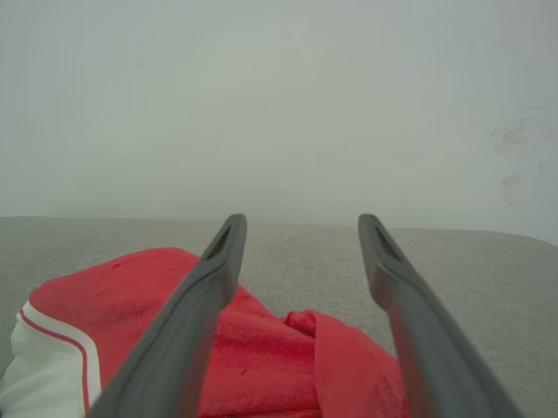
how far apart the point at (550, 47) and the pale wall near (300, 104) 44.2 cm
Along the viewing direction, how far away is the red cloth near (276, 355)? 19.2 cm
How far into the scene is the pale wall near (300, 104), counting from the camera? 54.2 cm
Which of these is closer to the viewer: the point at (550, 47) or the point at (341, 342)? the point at (341, 342)
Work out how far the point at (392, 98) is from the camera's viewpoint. 50.9 cm
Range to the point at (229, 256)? 9.1 cm
